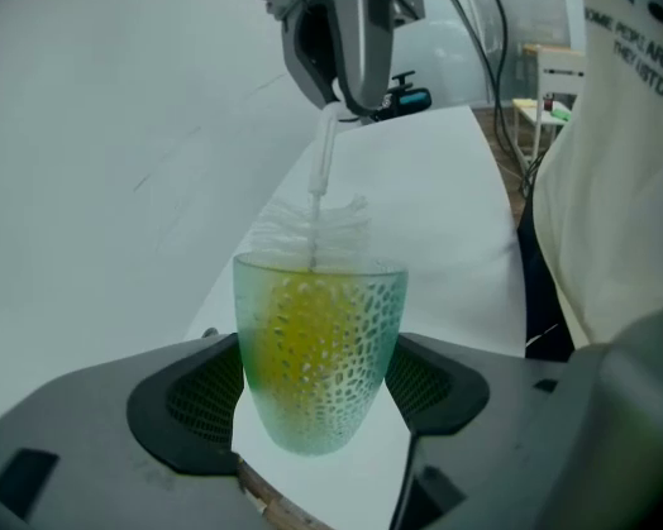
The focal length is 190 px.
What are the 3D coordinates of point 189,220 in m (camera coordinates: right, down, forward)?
(-0.475, -0.141, 0.526)

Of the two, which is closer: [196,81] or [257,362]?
[257,362]

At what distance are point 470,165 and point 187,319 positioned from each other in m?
0.908

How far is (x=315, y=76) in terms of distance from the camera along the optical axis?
0.092 m

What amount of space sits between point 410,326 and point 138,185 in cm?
74.5

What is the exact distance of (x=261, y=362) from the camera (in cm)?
6.6

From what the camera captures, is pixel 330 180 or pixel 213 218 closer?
pixel 330 180

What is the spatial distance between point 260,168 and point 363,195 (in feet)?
1.871

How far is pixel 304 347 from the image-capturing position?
0.059 meters

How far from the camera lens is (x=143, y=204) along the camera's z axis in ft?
1.298

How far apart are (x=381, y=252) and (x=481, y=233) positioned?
156mm

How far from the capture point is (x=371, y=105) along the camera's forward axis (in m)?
0.089

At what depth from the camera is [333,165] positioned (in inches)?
20.23

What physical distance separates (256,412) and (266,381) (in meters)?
0.255

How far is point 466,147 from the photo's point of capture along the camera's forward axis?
335 mm

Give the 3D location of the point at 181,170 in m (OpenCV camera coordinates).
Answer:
(-0.492, -0.307, 0.471)

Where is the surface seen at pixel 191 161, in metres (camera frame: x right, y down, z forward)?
(-0.473, -0.348, 0.491)

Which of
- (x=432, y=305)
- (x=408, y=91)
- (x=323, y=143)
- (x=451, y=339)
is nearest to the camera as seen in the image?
(x=323, y=143)

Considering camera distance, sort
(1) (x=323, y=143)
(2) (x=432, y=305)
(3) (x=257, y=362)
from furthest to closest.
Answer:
(2) (x=432, y=305)
(1) (x=323, y=143)
(3) (x=257, y=362)

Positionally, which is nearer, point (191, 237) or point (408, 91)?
point (191, 237)

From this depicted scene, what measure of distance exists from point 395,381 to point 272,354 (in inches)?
2.24

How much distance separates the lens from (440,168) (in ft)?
1.107

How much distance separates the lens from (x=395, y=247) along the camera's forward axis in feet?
0.976
